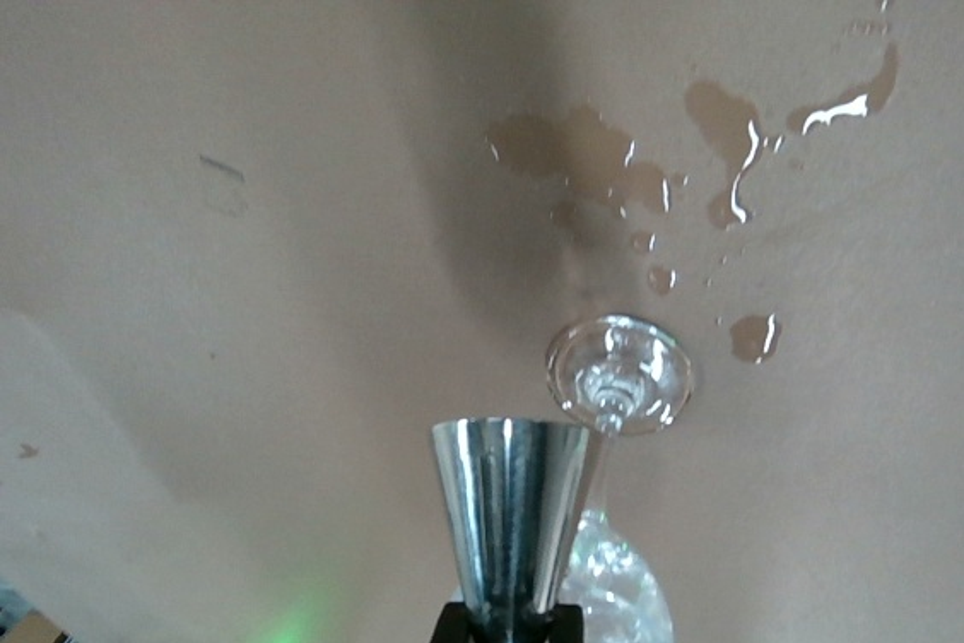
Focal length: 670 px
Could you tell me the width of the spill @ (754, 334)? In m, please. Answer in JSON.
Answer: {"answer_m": 0.019}
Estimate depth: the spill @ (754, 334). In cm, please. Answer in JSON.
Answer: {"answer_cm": 28.2}
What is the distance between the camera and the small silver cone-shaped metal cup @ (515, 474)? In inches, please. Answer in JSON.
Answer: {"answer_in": 5.5}
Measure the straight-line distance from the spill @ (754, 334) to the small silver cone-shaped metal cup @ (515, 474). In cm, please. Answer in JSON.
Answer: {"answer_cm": 17.7}
